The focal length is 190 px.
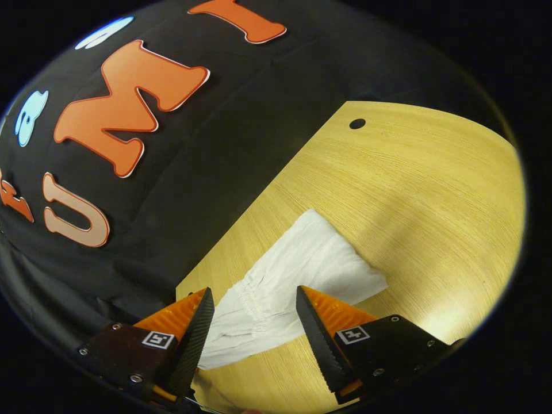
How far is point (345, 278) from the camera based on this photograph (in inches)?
9.20

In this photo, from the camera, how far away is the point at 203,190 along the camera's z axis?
468 millimetres

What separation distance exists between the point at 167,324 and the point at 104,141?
1.478 feet

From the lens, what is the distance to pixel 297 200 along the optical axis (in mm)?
460

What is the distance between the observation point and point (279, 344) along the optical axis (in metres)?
0.238

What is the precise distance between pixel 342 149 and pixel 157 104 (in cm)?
46.8

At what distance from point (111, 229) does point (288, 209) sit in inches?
21.42

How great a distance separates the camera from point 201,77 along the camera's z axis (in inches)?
11.37

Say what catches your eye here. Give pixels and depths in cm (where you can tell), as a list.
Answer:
- trousers [293,282]: 30.3 cm
- tabletop [425,190]

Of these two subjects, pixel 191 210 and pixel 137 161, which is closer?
pixel 137 161

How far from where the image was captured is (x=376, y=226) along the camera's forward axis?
28.2cm

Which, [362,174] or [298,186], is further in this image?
[298,186]

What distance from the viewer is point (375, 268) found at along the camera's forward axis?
0.790ft

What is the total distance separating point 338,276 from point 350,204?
0.165m

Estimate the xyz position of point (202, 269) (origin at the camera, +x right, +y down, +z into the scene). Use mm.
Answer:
(-261, 258, 590)

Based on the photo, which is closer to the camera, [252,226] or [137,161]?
[137,161]

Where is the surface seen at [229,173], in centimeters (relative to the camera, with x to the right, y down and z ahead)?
(-12.4, -10.3, 48.0)

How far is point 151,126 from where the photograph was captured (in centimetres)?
30.2
